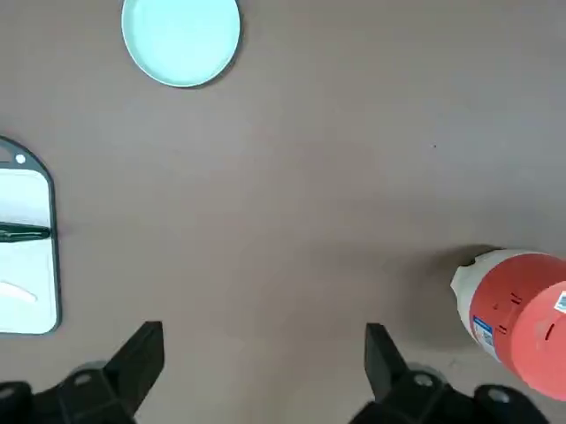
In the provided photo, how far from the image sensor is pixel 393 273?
60.8 centimetres

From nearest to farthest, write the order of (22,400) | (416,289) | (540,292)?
(22,400) → (540,292) → (416,289)

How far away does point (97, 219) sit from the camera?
0.609 m

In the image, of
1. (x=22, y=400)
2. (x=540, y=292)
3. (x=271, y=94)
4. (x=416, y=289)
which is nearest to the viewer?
(x=22, y=400)

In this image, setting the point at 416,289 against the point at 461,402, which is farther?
the point at 416,289

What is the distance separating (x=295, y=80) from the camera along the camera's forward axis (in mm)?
563

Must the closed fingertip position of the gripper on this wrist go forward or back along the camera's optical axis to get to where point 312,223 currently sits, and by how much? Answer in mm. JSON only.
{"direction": "forward", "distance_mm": 442}

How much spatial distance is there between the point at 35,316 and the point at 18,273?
0.088m

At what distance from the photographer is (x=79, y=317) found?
639 millimetres

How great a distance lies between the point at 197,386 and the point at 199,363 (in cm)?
4.9

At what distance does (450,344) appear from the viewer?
2.053ft

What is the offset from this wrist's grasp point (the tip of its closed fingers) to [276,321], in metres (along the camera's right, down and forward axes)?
(-0.007, 0.142, 0.473)

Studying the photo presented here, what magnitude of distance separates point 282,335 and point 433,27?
0.582 m

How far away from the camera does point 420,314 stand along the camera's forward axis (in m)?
0.618

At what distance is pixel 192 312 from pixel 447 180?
508 millimetres

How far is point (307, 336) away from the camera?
0.631 metres

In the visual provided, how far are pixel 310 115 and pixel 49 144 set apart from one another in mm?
456

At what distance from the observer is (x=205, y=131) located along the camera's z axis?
1.902 ft

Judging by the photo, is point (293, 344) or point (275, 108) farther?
point (293, 344)

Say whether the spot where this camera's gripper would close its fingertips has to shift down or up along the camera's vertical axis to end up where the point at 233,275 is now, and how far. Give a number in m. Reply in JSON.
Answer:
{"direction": "down", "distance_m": 0.054}

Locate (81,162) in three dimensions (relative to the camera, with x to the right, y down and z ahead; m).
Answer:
(-0.354, -0.094, 0.594)

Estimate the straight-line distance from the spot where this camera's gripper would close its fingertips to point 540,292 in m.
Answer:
0.424

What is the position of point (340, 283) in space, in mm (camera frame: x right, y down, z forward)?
(99, 119, 614)

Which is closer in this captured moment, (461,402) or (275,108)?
(461,402)

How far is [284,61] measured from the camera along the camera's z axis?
0.558 m

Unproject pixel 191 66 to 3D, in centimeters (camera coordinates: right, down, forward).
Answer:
(-15.3, -24.7, 56.0)

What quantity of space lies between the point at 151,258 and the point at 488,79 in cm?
64.8
